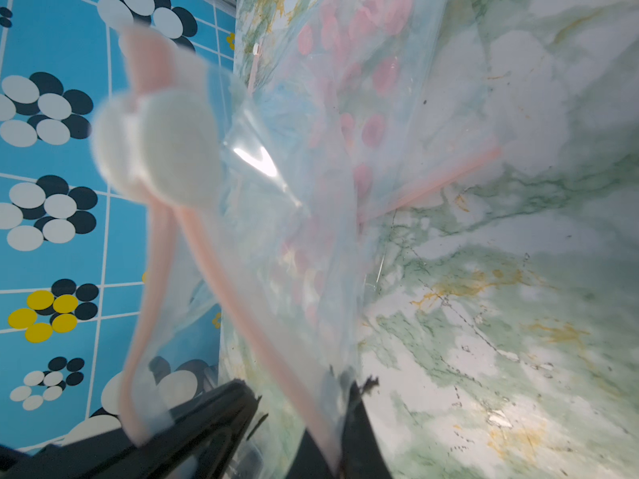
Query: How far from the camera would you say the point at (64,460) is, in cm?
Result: Maybe 9.7cm.
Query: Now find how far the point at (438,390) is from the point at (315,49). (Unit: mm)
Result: About 334mm apart.
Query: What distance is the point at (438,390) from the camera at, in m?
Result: 0.182m.
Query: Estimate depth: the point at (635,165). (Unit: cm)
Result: About 11.5cm from the camera.
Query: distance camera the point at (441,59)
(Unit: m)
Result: Close to 0.187m.
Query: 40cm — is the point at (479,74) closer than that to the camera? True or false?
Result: True.
